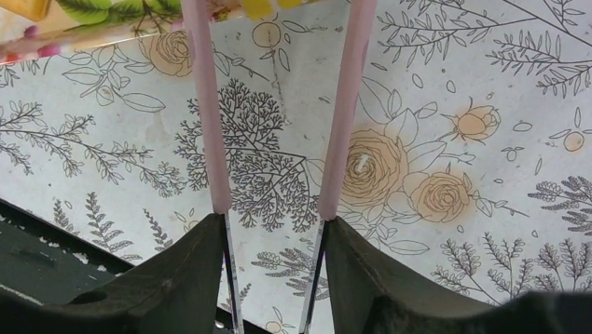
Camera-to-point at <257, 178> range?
Somewhere near 20.0 centimetres.
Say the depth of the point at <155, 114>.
Its depth is about 19.1 centimetres.
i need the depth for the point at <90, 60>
18.3 centimetres from the camera.
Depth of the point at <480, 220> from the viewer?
About 20.6 centimetres from the camera.
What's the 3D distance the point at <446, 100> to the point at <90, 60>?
Around 16.6 centimetres, point to point.
